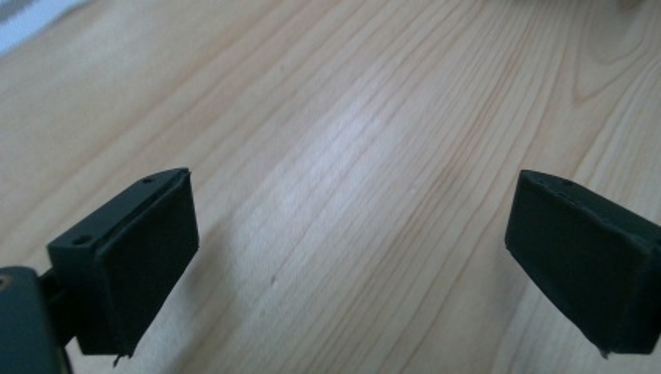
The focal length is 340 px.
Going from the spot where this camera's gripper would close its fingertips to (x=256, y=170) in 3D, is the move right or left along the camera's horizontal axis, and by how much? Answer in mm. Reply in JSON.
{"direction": "left", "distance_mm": 36}

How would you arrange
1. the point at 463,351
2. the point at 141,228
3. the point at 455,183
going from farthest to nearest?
the point at 455,183 → the point at 463,351 → the point at 141,228

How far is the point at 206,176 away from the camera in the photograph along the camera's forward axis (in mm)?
117

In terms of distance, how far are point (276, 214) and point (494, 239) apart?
7.4cm

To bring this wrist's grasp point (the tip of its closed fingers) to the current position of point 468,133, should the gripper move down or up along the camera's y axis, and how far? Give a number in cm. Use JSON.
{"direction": "up", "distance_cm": 2.3}

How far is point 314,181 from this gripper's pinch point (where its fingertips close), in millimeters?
18

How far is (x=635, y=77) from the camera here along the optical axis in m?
0.149

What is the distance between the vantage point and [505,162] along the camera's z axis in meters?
0.127

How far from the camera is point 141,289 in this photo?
68 millimetres

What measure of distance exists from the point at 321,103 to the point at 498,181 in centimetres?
7.2

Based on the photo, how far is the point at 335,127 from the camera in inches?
5.05

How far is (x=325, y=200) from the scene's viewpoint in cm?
11.6

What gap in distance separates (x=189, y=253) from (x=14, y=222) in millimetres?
67

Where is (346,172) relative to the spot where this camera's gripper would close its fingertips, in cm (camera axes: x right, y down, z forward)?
(-0.4, -0.7, 0.9)

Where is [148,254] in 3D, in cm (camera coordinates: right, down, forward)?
(-3.8, 1.4, 7.0)

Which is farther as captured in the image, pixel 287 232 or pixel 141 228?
pixel 287 232

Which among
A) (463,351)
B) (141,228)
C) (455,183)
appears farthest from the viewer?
(455,183)

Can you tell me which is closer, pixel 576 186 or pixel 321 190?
pixel 576 186

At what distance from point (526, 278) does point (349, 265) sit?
58 mm

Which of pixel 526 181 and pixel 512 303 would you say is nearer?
pixel 526 181

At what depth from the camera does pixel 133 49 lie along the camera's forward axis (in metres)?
0.138

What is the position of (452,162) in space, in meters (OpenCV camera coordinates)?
(0.045, -0.009, 0.125)

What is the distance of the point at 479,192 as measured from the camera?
0.121 metres

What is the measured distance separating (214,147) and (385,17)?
0.098m

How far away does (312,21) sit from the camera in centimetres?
15.1

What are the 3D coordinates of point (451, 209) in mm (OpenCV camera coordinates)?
(42, 8, 118)
